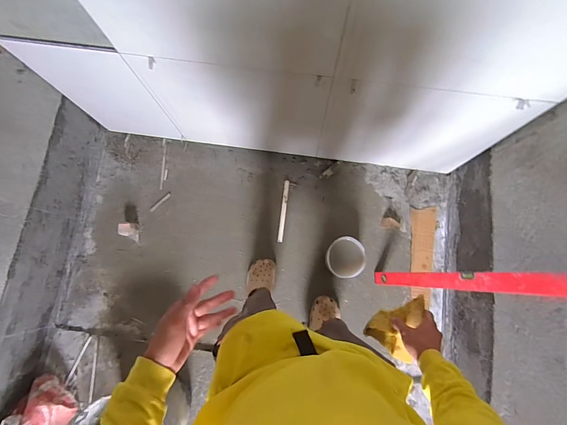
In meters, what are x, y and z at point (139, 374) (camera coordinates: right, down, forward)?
(-0.189, 0.213, 0.421)

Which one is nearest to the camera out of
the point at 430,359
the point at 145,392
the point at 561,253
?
the point at 145,392

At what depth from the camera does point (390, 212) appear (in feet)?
4.58

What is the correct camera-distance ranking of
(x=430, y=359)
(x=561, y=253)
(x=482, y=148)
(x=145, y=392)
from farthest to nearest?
(x=482, y=148), (x=561, y=253), (x=430, y=359), (x=145, y=392)

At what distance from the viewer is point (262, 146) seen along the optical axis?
1.46 meters

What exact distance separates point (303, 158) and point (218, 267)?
619mm

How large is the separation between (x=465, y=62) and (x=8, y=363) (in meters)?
1.71

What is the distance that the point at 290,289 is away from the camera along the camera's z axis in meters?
1.36

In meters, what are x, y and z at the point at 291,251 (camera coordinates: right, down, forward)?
(0.033, 0.171, 1.399)

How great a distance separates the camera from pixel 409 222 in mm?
1391

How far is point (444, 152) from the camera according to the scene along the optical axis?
1196mm

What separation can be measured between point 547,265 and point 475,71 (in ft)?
1.72

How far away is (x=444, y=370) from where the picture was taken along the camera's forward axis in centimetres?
53.7

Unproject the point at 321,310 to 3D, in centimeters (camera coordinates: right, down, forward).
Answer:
(15.2, 40.1, 130.0)

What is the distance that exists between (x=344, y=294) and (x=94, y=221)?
1.17 m

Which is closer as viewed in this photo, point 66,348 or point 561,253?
point 561,253

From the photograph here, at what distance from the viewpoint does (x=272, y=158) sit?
146.6 cm

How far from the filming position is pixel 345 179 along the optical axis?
1449mm

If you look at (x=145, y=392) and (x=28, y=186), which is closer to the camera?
(x=145, y=392)

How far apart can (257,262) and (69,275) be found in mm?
823

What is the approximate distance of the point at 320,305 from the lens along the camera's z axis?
1.31 metres

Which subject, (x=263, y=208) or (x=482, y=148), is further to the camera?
(x=263, y=208)

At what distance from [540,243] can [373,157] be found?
2.278 ft
